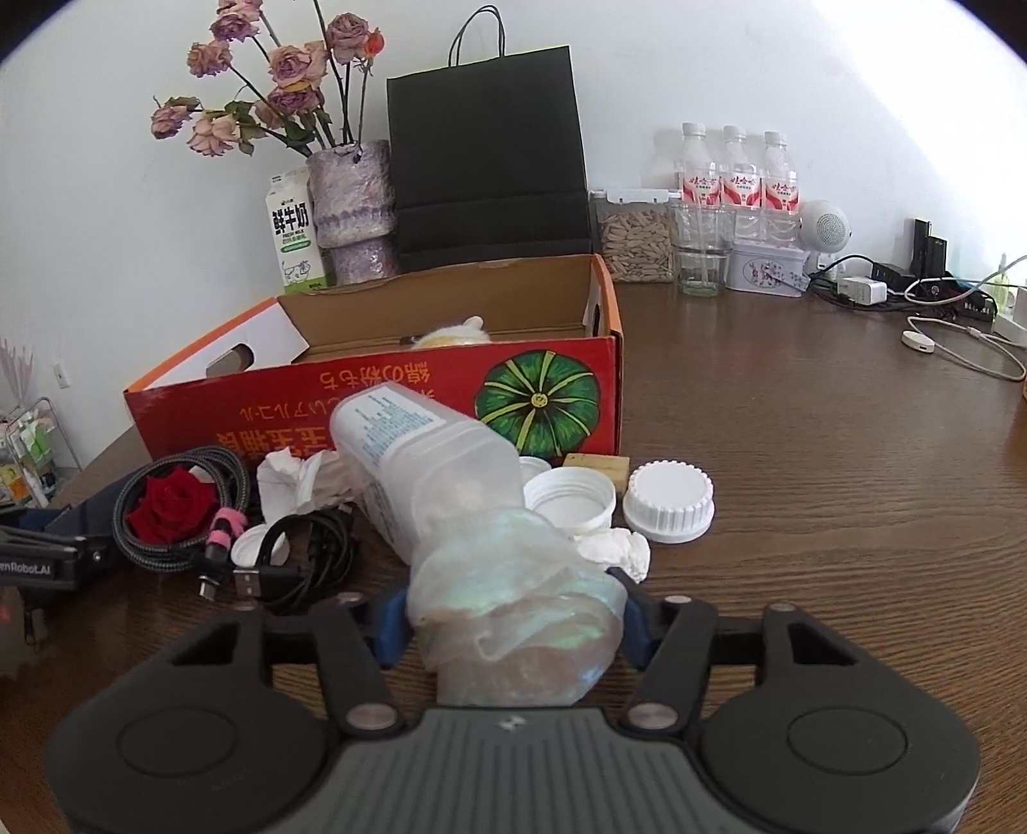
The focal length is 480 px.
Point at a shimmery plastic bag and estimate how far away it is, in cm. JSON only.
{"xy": [514, 578], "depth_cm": 10.9}
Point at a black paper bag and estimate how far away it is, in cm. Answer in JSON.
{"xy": [488, 161], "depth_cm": 51.4}
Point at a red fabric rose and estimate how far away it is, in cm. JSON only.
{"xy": [171, 507], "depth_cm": 20.3}
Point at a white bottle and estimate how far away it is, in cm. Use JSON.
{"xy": [418, 450], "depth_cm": 14.1}
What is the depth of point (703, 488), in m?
0.19
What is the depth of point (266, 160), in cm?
62.5
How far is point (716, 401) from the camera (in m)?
0.29
